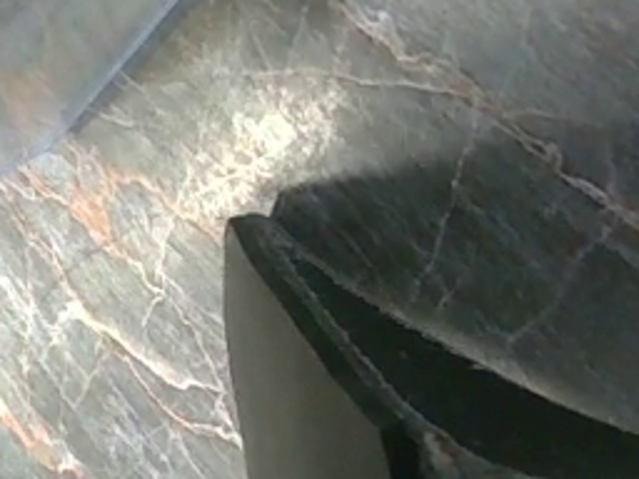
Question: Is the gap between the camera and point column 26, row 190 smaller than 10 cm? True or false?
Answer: False

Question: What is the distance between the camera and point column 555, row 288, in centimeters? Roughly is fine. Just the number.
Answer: 12

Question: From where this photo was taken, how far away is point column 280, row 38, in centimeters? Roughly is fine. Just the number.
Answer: 13

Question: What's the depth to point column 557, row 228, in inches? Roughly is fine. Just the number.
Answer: 5

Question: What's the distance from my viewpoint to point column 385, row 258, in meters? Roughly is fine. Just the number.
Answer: 0.14

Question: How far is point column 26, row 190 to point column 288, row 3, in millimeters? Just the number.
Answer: 86

